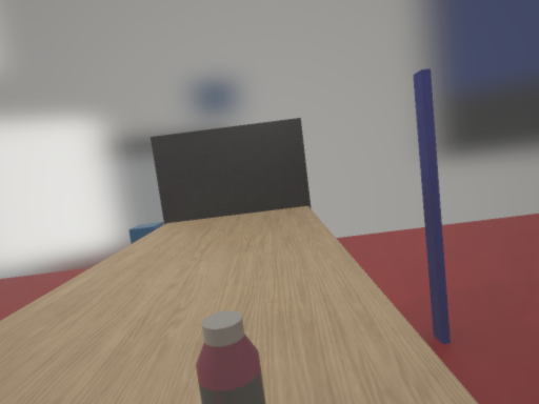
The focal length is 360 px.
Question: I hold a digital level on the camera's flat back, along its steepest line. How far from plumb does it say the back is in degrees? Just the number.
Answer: 6

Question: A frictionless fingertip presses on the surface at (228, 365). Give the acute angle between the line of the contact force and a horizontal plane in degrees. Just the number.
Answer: 28

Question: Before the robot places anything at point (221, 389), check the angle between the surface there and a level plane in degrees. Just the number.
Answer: 89

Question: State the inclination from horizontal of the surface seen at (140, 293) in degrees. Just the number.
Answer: 0

